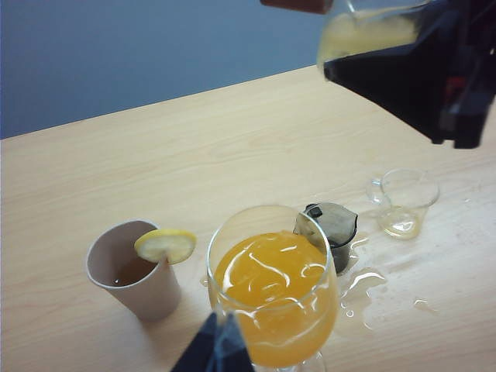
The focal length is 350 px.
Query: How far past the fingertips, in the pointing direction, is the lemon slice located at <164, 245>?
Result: About 7.3 in.
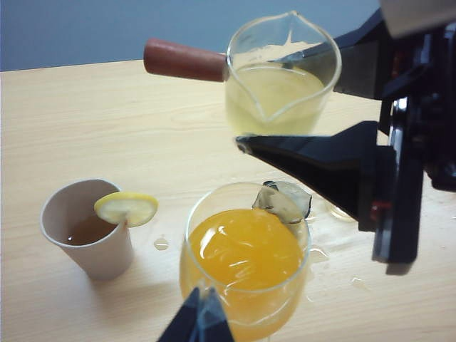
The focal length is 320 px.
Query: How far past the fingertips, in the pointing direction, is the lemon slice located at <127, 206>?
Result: About 6.7 in.
